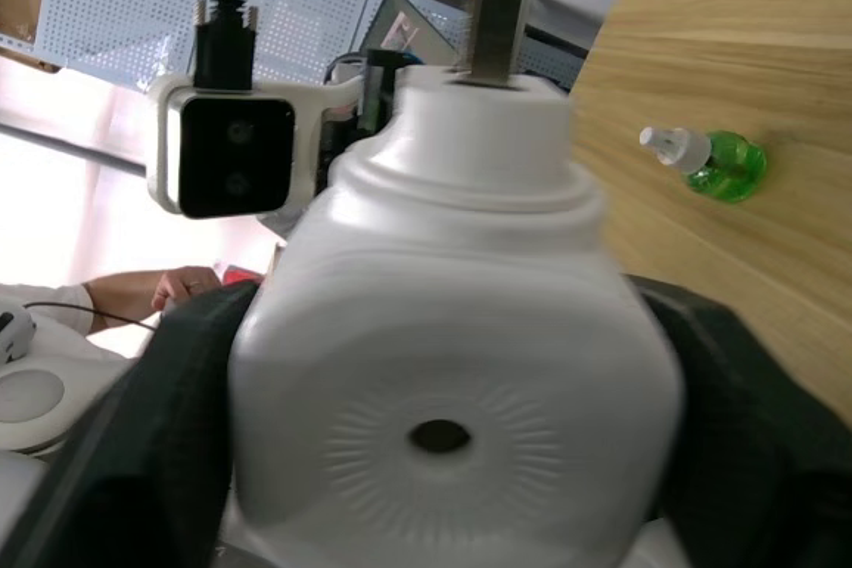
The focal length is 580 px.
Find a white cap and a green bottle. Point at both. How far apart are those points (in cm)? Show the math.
White cap: at (683, 149), depth: about 37.3 cm
Green bottle: at (723, 167), depth: about 37.3 cm
Difference across the image: about 2.8 cm
Depth difference = 37.3 - 37.3 = 0.0 cm
Total distance = sqrt(difference across the image^2 + depth difference^2) = sqrt(2.8^2 + 0.0^2) = 2.8 cm
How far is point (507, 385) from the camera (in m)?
0.069
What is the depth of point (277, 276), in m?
0.076
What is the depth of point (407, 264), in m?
0.068
